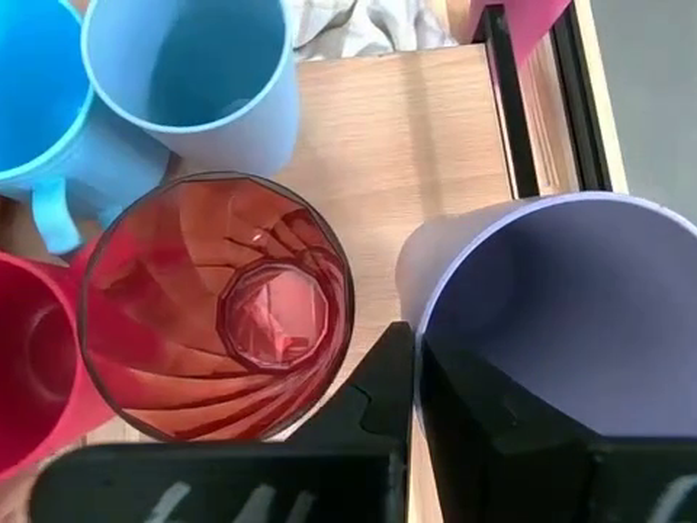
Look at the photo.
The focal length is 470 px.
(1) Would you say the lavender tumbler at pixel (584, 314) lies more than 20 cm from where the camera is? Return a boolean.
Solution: False
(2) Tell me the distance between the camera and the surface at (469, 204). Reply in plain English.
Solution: The camera is 27.4 cm from the surface at (469, 204).
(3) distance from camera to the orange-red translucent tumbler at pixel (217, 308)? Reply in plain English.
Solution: The depth is 25.3 cm.
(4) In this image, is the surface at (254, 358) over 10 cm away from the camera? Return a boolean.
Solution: True
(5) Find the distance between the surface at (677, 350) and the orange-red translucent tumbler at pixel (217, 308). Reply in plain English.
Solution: About 20.7 cm.
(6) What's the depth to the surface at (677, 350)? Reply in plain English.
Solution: Maybe 11.0 cm.
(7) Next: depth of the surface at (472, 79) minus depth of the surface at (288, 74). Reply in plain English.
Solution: My estimate is 9.9 cm.
